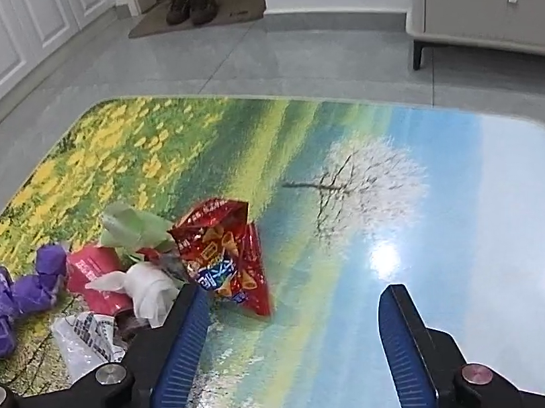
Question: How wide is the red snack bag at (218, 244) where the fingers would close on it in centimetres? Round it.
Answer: 5

